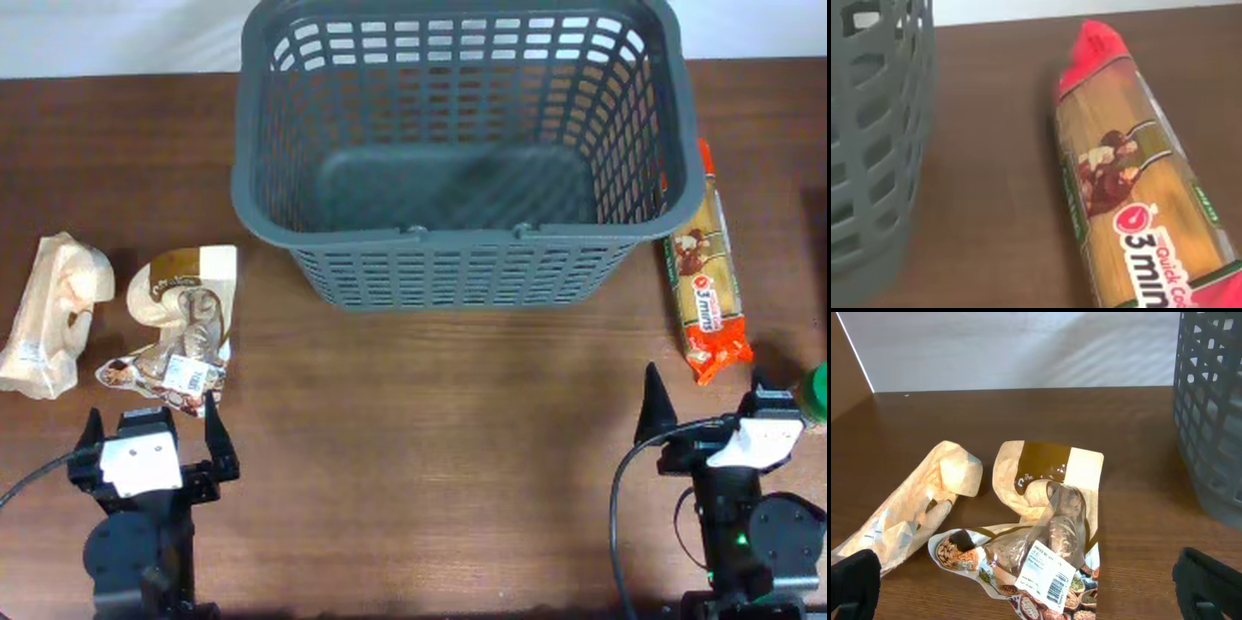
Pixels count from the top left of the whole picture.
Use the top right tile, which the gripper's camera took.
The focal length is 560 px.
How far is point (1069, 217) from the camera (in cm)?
35.0
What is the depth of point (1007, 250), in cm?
32.9
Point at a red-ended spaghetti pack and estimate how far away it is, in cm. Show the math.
Position in the image: (1153, 233)
Edges: (1082, 255), (1209, 198)
Span in pixels = √((1209 − 1082)² + (255 − 198)²) = 139 px
True span ≈ 7.1 cm
Distance from the camera = focal length × true span ÷ span in pixels = 560 × 7.1 ÷ 139 = 28.6 cm
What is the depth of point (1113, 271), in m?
0.266
